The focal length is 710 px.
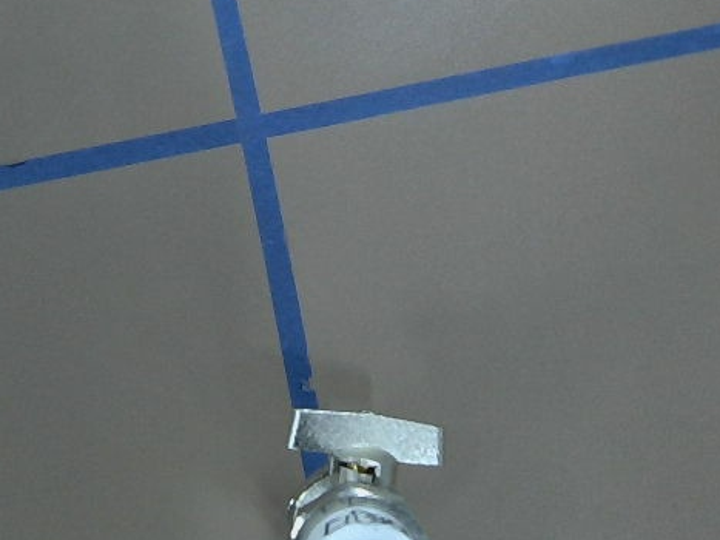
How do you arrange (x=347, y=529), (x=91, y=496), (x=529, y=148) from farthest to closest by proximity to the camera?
(x=529, y=148) > (x=91, y=496) > (x=347, y=529)

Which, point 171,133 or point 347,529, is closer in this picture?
point 347,529

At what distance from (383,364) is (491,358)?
4.1 cm

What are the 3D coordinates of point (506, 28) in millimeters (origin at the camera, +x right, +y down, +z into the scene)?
(58, -96, 288)

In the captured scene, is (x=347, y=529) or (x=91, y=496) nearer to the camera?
(x=347, y=529)

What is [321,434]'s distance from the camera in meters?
0.22

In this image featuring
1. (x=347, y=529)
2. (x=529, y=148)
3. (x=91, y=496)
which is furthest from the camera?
(x=529, y=148)

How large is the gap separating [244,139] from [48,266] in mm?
91

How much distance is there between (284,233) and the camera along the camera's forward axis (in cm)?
27.5

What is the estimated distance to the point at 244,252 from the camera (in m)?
0.27

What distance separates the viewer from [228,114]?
0.912 feet

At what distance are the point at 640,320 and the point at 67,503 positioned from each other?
22.9cm

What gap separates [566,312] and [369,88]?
116mm

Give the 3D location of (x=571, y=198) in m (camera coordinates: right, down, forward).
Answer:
(0.082, -0.028, 0.284)

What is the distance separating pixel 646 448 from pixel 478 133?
0.14 meters

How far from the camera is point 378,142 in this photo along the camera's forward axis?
11.05 inches

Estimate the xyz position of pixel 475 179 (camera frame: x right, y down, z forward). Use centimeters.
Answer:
(4.5, -3.5, 28.2)

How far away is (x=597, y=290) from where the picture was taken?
0.28 m

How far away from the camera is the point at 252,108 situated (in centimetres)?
27.9

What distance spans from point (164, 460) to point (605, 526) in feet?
0.55

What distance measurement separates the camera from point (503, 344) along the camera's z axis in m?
0.28

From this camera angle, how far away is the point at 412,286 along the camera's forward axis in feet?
0.91

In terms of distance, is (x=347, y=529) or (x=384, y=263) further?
(x=384, y=263)
